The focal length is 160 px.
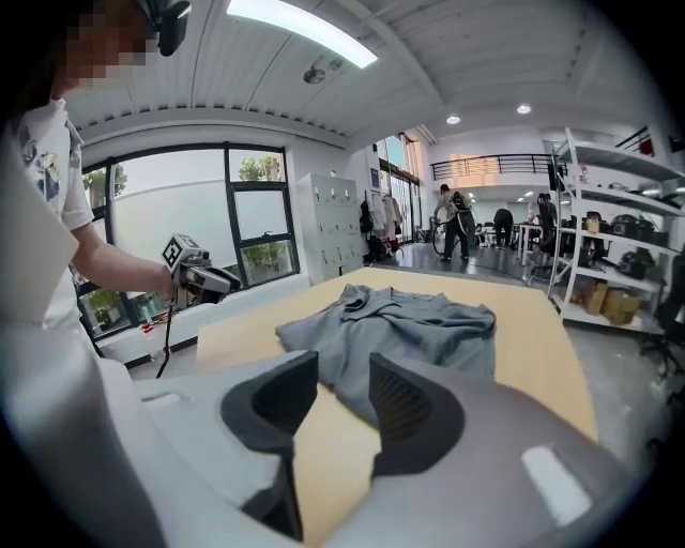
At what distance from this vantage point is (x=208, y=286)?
0.288 metres

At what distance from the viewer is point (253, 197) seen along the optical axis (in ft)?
6.883

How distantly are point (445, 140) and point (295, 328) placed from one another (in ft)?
28.439

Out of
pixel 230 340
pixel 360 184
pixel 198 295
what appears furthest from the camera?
pixel 360 184

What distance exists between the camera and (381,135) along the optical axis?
2293 millimetres

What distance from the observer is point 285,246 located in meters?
2.646

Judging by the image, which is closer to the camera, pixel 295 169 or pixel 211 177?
pixel 211 177

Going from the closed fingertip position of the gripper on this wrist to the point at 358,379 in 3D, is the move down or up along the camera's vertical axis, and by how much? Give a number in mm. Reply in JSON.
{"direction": "down", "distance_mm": 129}

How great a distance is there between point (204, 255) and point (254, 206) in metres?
2.304

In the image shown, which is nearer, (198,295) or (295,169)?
(198,295)

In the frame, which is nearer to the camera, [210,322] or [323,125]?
[210,322]

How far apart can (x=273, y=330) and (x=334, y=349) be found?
0.249 m

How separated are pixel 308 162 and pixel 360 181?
1.277m

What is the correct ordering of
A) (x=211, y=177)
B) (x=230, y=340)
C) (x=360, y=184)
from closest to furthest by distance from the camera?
(x=230, y=340), (x=211, y=177), (x=360, y=184)

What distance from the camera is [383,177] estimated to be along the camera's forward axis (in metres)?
4.263

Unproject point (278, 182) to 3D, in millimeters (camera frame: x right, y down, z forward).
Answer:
(-1062, -1500, 2294)

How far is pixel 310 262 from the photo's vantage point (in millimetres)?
2451

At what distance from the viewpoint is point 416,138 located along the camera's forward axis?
17.285 feet

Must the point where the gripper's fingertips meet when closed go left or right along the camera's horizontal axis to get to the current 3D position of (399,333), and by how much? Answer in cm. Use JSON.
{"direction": "right", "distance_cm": 13.2}

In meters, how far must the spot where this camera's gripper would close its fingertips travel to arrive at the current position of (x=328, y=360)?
0.221

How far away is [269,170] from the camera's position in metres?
2.193

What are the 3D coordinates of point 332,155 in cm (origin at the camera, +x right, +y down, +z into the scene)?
(-22.9, -224.5, 262.2)

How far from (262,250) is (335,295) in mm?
2155

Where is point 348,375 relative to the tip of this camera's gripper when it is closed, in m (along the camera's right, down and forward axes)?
(0.014, 0.128, 0.158)

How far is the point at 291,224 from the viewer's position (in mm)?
2564

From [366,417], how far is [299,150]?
3071mm

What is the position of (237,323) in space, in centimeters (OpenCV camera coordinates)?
(-39.7, 18.0, 51.9)
